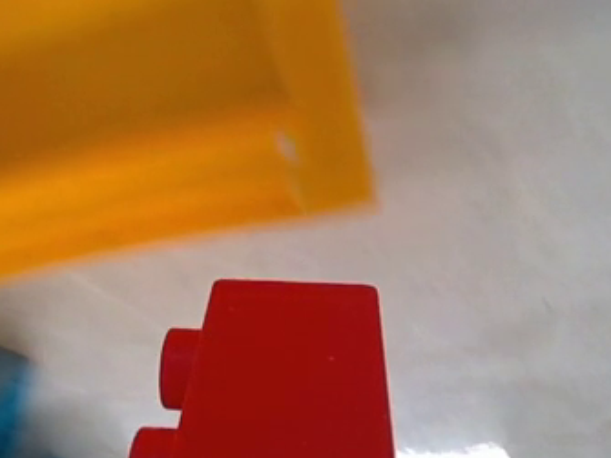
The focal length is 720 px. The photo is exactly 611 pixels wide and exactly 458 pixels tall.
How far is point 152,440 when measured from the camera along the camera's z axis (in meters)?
0.065

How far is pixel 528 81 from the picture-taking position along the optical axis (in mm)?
165

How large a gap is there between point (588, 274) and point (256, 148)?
0.089 meters

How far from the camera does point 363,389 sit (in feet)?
0.206

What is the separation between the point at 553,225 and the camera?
0.171 m

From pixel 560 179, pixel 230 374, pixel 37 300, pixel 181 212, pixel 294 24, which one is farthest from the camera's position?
pixel 37 300

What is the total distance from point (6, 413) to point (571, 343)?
14.9cm

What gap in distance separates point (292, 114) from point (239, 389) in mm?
72

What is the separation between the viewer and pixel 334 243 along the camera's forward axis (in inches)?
7.05

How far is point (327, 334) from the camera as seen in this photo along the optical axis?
70 mm

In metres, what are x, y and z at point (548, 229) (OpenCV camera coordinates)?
(0.056, 0.000, 0.172)

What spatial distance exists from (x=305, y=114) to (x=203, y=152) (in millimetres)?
21

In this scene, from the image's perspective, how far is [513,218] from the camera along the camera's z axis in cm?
17.2

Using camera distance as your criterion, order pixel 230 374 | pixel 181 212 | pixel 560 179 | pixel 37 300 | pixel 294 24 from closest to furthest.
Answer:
1. pixel 230 374
2. pixel 294 24
3. pixel 181 212
4. pixel 560 179
5. pixel 37 300

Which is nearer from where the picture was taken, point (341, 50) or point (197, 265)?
point (341, 50)

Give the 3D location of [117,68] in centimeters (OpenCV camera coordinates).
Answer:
(-4.6, -3.9, 17.4)

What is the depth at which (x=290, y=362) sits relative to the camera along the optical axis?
0.066m

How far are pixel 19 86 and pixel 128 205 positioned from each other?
60mm

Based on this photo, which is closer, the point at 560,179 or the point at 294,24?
the point at 294,24

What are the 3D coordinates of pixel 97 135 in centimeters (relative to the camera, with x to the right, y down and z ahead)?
(-5.2, -2.3, 17.9)

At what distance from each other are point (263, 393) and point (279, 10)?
0.196ft

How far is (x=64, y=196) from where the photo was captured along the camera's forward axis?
0.138m

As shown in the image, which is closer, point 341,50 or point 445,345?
point 341,50
